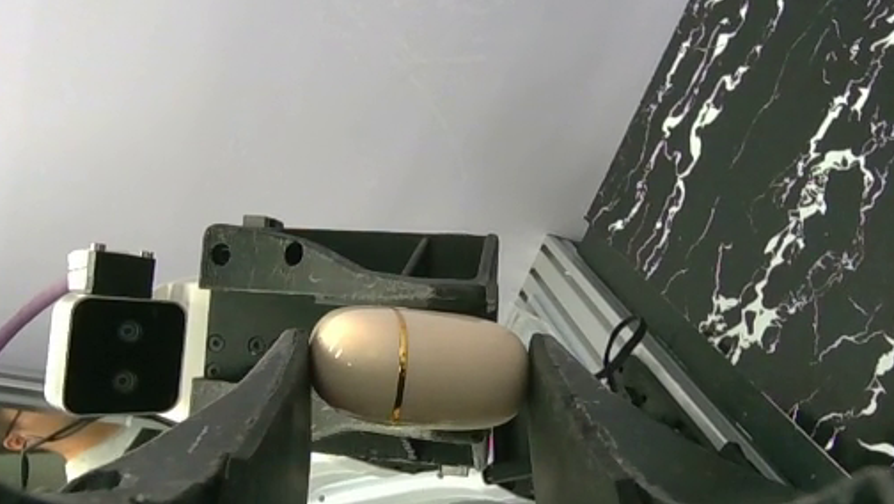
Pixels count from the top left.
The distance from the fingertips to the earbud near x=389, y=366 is 2.2 cm.
